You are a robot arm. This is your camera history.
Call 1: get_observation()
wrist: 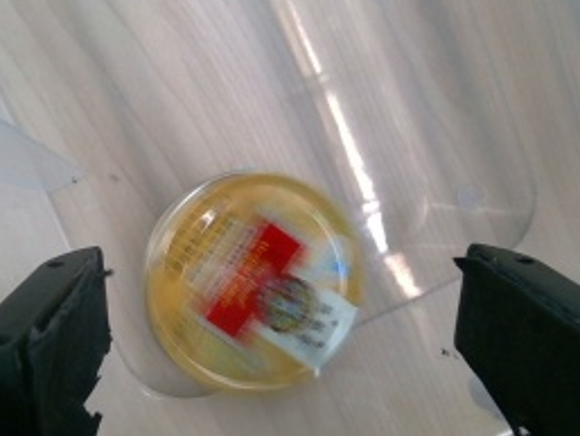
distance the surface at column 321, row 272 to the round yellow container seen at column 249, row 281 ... 1.0 inches
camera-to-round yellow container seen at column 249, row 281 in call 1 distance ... 6.5 inches
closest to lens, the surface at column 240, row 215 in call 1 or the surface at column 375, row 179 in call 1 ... the surface at column 240, row 215 in call 1
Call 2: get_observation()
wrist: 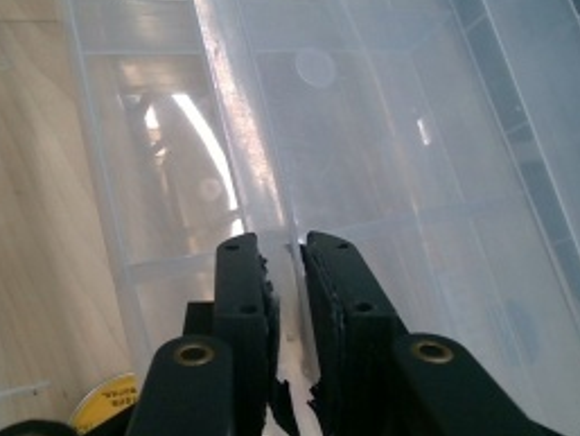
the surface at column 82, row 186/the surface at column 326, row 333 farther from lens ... the surface at column 82, row 186
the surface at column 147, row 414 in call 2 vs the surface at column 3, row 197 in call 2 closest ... the surface at column 147, row 414 in call 2
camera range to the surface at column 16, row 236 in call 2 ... 9.6 inches
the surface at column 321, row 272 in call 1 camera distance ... 6.7 inches
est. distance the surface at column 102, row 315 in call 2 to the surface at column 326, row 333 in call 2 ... 7.9 inches
